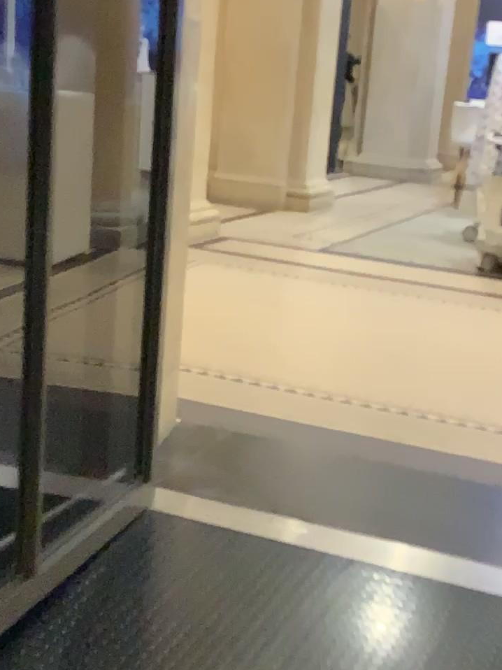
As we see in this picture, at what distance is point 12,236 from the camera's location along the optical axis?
8.12ft

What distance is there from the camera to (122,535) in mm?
3025

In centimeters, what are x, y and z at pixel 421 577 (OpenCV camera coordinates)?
(45, 64, 293)

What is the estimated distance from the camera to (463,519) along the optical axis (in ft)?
10.8

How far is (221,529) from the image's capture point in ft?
10.3

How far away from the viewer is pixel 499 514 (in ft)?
11.0

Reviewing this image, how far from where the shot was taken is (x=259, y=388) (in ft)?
14.6

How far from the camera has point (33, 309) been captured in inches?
97.7

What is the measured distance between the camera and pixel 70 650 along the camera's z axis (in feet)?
8.20

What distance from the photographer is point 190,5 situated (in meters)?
3.16

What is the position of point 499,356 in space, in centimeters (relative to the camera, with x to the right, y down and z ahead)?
(110, 10, 484)
